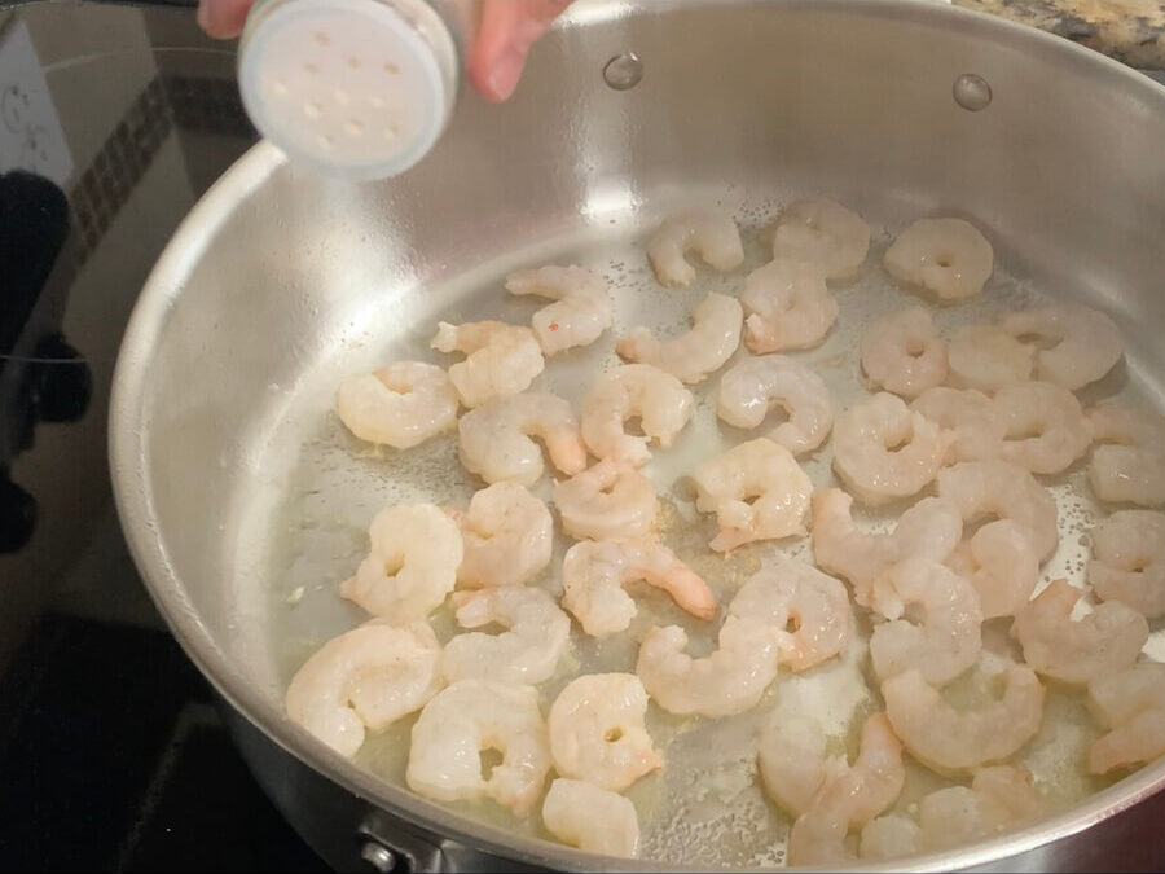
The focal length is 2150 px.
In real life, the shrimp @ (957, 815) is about 3.8cm long.
